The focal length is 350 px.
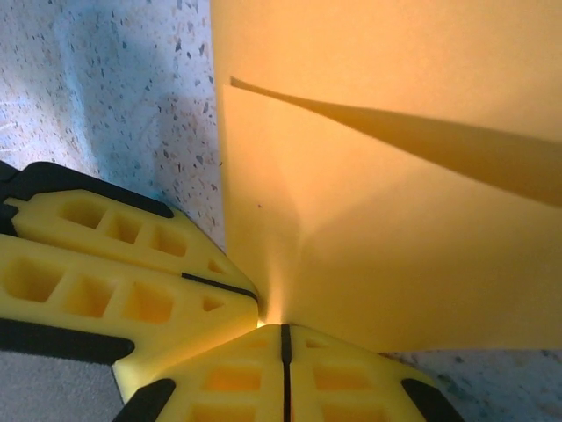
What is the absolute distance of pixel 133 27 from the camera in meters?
0.092

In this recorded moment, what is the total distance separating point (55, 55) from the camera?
131 millimetres

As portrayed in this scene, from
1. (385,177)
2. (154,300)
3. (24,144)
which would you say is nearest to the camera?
(385,177)

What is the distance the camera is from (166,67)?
0.089 m

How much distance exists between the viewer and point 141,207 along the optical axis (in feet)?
0.324

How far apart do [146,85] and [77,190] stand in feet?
0.115

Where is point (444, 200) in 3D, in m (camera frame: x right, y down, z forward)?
(0.025, -0.002, 0.054)

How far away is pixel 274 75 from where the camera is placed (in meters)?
0.068

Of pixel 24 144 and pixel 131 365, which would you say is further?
pixel 24 144

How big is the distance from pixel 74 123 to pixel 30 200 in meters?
0.074

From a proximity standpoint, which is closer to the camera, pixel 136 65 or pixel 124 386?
pixel 124 386

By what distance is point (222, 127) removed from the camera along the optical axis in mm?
83

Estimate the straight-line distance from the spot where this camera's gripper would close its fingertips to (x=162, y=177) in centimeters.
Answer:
6.3

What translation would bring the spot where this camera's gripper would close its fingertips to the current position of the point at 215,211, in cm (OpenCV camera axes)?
(-2.0, -3.5, 0.4)

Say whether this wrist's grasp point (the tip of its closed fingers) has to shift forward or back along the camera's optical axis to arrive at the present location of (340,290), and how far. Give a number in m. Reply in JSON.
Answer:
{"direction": "back", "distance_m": 0.019}

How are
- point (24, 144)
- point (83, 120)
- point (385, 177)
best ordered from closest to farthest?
1. point (385, 177)
2. point (83, 120)
3. point (24, 144)

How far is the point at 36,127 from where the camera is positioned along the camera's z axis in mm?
177

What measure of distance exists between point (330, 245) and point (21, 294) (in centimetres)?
6.4

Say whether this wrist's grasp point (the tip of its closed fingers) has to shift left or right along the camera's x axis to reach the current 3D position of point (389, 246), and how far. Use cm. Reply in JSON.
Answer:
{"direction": "right", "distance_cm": 1.8}

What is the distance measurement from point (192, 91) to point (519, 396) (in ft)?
0.302

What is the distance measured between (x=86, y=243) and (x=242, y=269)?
3.9 centimetres

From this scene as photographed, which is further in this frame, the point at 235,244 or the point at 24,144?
the point at 24,144

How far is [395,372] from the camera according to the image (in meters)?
0.064

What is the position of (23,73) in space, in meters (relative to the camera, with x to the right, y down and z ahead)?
(-0.123, -0.067, 0.162)

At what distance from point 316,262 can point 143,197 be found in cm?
5.8

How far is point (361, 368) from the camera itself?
67 millimetres

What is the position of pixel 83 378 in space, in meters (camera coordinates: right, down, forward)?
(-0.037, 0.031, 0.064)
